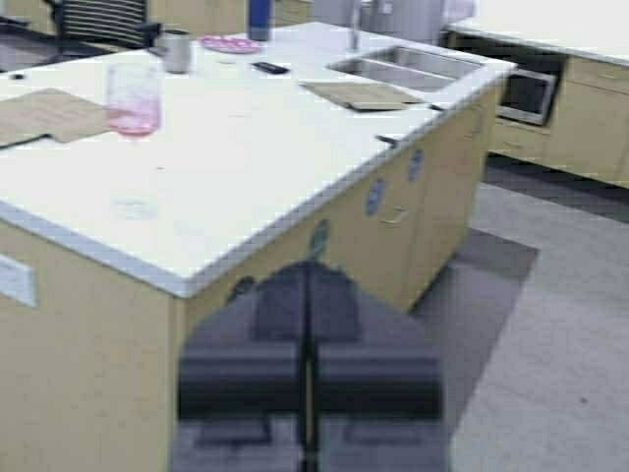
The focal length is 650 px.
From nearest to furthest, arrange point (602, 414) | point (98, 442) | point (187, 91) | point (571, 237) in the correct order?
point (98, 442)
point (187, 91)
point (602, 414)
point (571, 237)

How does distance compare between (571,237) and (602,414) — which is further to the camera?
(571,237)

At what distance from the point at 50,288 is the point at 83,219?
0.503ft

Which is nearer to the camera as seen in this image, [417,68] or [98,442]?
[98,442]

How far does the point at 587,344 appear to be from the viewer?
7.414ft

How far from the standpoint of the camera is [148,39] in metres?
2.627

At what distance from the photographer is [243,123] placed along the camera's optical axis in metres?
1.389

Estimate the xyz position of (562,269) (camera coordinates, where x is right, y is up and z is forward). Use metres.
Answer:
(1.035, -0.056, 2.737)

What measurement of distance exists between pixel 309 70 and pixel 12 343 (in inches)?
45.27

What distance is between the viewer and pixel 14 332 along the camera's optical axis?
110.9 centimetres

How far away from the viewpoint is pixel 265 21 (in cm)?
214.8

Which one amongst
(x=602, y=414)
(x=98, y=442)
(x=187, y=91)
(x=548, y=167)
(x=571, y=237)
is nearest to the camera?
(x=98, y=442)

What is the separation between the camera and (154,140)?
4.064 ft

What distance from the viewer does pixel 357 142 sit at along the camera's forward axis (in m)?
1.365

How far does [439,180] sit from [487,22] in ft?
7.023

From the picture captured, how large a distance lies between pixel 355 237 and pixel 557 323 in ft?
4.064

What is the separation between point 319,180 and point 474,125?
3.779 ft

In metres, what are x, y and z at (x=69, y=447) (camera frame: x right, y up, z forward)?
(-0.441, -0.342, 1.168)

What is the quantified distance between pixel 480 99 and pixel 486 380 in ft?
2.918

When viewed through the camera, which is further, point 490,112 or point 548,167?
point 548,167

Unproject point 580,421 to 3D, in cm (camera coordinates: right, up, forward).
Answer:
(77.3, -48.1, 190.6)

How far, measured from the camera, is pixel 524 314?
239.0 cm

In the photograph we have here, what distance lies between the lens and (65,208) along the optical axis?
0.950 meters
